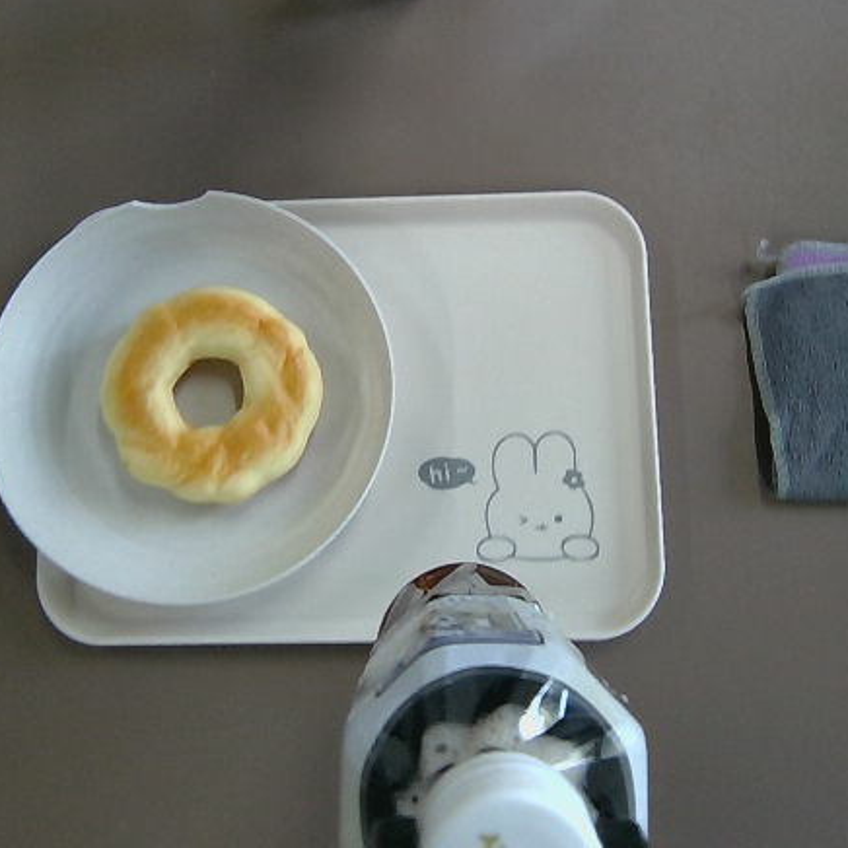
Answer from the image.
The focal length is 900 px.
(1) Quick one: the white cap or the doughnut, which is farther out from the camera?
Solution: the doughnut
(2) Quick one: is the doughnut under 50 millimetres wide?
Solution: no
